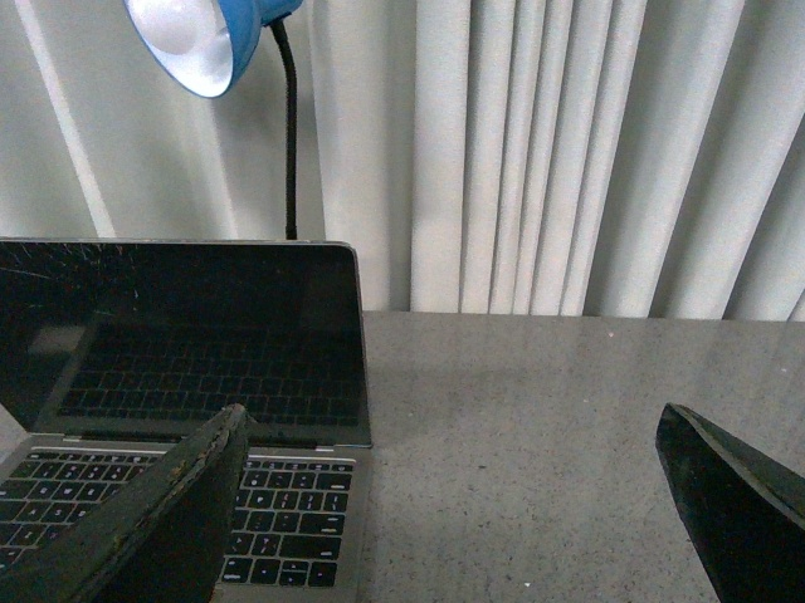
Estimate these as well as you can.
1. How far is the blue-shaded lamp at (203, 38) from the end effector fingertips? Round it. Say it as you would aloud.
thirty-six centimetres
